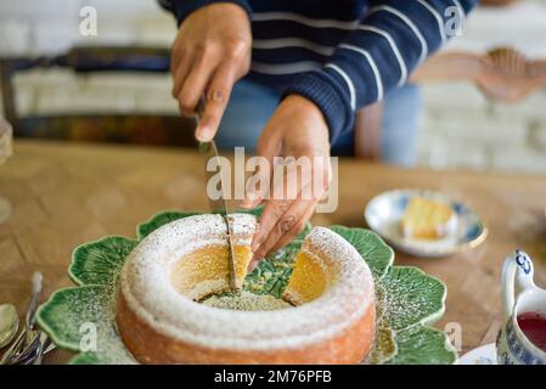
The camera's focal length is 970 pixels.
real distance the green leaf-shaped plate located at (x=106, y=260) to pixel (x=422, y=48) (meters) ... 0.50
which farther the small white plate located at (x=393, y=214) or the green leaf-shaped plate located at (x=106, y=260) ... small white plate
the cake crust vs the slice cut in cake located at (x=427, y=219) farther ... slice cut in cake
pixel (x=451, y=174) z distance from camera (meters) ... 1.38
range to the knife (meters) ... 1.01
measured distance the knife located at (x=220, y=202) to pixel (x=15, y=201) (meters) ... 0.36
